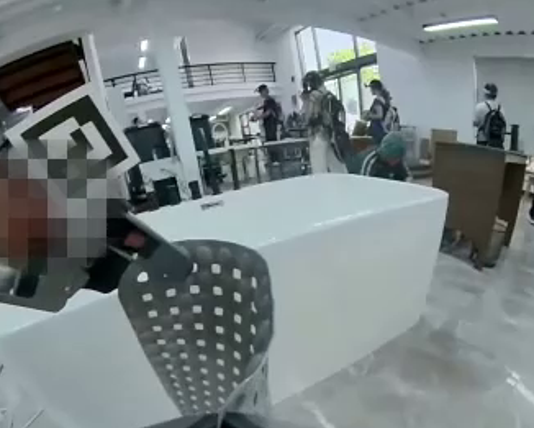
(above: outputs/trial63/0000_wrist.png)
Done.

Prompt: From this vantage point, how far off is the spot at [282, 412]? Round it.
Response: 62 centimeters.

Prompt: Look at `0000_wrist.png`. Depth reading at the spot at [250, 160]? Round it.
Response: 372 centimeters.

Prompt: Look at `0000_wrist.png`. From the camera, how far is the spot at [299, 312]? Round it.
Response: 60 centimeters.

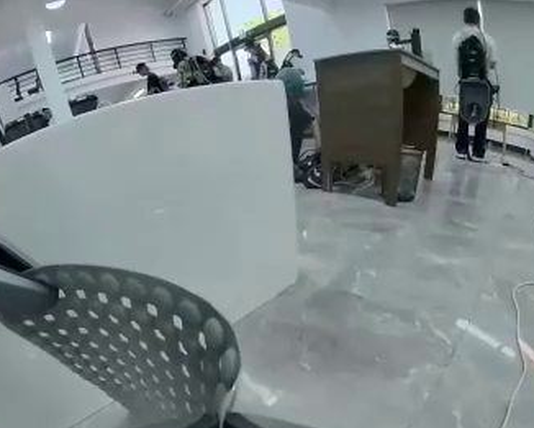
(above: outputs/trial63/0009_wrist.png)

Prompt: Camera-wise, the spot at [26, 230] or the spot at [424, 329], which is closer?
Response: The spot at [26, 230].

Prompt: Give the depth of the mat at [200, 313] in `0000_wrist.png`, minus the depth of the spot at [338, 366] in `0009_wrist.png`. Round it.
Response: -25 centimeters.

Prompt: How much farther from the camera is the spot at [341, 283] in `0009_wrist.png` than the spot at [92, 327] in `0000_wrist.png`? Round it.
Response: 42 centimeters.

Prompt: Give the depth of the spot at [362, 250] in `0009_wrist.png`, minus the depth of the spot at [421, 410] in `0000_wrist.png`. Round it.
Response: 36 centimeters.

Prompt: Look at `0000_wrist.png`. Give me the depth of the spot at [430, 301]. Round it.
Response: 115 centimeters.

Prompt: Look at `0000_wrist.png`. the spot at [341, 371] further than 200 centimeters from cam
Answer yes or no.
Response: No.

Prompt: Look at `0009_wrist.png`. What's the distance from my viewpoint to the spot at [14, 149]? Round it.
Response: 26 centimeters.

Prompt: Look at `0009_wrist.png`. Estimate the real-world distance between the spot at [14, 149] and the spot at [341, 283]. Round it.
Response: 85 centimeters.

